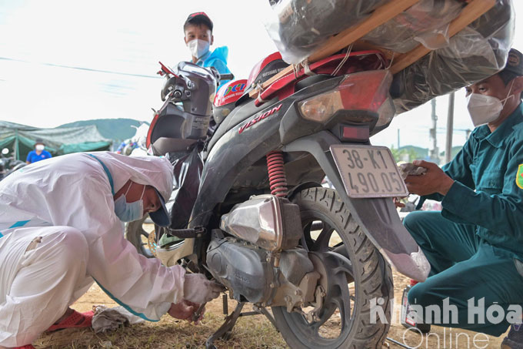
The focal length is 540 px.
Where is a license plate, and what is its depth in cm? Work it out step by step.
Location: (368, 171)
Opposite edges: (331, 150), (408, 192)
Span in pixels = sqrt((408 - 331)^2 + (192 - 150)^2) = 88 px
Real span: about 21.2 cm
Depth = focal length * real span / span in pixels = 540 * 21.2 / 88 = 130.1 cm
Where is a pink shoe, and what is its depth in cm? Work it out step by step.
Location: (74, 321)
Opposite edges: (31, 347), (94, 313)
Span in pixels = sqrt((94 - 31)^2 + (347 - 313)^2) = 72 px
Real span: about 24.1 cm
Depth = focal length * real span / span in pixels = 540 * 24.1 / 72 = 180.8 cm
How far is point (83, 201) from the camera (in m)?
1.53
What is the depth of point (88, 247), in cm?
152.0
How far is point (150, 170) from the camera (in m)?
1.71
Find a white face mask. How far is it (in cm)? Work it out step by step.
Location: (485, 107)
Opposite edges: (470, 114), (513, 95)
Span in pixels = sqrt((513 - 470)^2 + (114 - 95)^2) = 47 px
Real span: about 14.7 cm
Depth = focal length * real span / span in pixels = 540 * 14.7 / 47 = 168.9 cm
